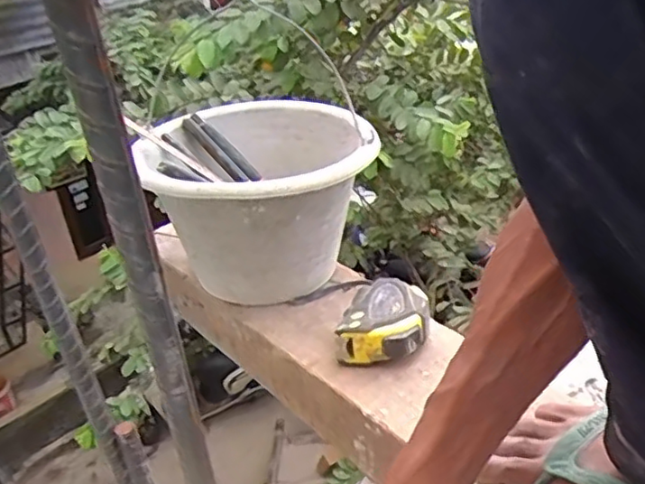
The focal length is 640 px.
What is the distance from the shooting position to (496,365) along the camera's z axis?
40.0 cm

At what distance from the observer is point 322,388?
59.7 cm

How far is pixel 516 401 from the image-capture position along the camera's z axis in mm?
410

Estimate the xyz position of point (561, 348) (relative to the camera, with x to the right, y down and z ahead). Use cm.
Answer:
(15.0, 6.7, 40.6)

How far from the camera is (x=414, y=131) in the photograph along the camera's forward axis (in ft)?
8.430

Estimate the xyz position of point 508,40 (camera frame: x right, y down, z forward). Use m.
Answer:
(0.057, -0.062, 0.199)

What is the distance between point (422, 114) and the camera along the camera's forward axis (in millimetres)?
2449

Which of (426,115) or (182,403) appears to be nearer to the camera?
(182,403)

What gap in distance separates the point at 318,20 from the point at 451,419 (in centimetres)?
243.5

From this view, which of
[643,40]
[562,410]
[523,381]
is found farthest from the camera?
[562,410]

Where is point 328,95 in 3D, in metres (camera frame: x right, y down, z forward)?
(0.025, -0.597, 2.629)

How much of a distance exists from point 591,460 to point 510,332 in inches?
4.91

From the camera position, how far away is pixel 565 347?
1.337 ft

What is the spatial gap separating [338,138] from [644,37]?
57.9cm

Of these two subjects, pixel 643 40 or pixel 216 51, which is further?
pixel 216 51

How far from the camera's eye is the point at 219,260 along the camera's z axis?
0.644 metres

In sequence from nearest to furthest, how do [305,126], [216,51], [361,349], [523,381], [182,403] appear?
[182,403] → [523,381] → [361,349] → [305,126] → [216,51]

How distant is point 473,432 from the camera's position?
1.325 ft

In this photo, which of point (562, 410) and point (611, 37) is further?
point (562, 410)

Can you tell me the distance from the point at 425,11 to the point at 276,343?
95.17 inches

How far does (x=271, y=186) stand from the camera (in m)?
0.574

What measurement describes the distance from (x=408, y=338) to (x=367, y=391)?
0.059 meters

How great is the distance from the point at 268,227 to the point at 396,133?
2011 mm
